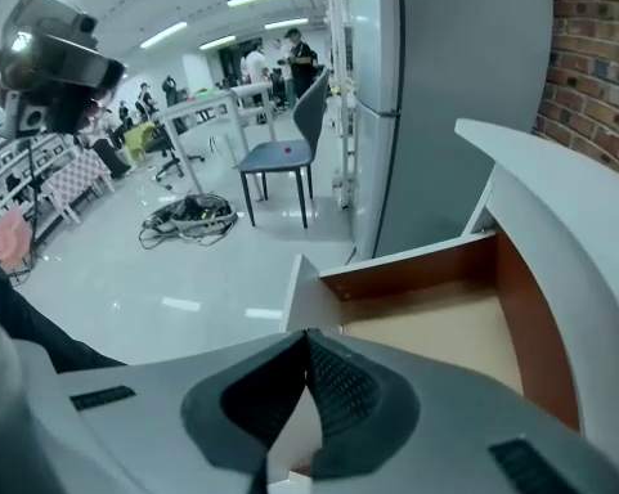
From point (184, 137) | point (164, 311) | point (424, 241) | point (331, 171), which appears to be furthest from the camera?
point (331, 171)

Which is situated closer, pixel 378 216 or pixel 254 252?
pixel 378 216

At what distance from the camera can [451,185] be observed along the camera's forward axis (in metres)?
0.540

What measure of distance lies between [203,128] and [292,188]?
0.807 meters

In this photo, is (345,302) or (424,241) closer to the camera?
(345,302)

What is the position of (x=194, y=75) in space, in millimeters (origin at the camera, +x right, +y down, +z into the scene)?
(-2804, -4150, 3305)

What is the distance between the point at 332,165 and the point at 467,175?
135.0cm

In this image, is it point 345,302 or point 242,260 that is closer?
point 345,302

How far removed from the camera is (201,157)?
2253 mm

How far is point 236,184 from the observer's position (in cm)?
164.2

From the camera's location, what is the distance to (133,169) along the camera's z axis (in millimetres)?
2593

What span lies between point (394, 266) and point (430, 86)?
456 mm

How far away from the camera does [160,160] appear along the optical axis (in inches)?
99.32

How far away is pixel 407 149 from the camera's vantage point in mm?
474

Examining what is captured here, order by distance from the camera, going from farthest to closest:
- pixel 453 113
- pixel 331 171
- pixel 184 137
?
pixel 331 171 → pixel 184 137 → pixel 453 113

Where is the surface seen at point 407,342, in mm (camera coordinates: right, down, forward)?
(152, 151, 271)

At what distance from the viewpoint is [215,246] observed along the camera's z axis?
3.707 ft

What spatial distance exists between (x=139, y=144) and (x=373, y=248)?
446.2cm

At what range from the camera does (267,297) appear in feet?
2.895

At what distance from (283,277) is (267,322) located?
0.234 metres

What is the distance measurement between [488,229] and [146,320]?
4.330 ft

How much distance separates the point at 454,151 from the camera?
1.489 ft

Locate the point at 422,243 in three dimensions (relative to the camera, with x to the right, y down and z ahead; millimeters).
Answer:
(474, -9, 748)
